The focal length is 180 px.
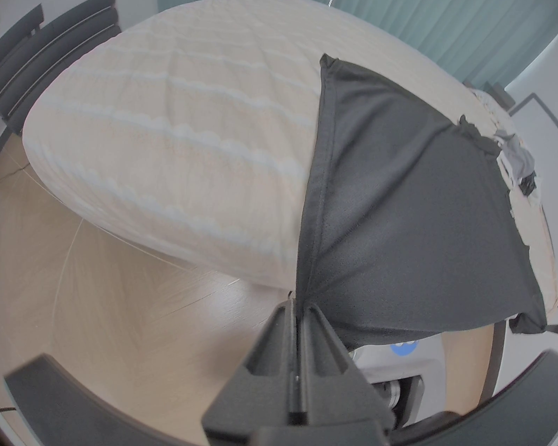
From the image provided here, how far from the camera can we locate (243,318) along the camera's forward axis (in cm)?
51.0

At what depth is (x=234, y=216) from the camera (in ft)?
0.490

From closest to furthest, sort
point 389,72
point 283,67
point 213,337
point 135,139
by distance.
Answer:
point 135,139 < point 283,67 < point 389,72 < point 213,337

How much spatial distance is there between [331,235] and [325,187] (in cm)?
4.4

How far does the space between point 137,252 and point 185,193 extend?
525 millimetres

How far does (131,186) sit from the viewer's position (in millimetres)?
143

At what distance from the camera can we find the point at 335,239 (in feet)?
0.511

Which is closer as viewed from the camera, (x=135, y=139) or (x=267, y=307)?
(x=135, y=139)

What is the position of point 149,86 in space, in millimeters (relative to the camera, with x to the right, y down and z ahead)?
(-167, -166, 165)

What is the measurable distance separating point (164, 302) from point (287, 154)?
1.815 feet

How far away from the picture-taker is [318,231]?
151mm

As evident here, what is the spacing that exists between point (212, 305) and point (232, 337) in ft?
0.365

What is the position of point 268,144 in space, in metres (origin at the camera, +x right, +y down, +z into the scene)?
(-0.011, -0.076, 0.167)

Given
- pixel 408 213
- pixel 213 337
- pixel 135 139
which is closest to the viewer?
pixel 135 139

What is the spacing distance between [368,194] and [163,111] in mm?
233

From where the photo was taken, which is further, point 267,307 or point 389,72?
point 267,307

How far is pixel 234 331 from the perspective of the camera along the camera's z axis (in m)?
0.494

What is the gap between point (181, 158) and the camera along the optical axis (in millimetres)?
147

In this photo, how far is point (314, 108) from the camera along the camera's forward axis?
19.9 centimetres

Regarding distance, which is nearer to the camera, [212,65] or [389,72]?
[212,65]

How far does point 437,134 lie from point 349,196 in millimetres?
251

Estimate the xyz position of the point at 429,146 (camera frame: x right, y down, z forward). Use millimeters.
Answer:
(231, -117, 213)

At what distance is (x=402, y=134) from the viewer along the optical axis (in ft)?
0.667
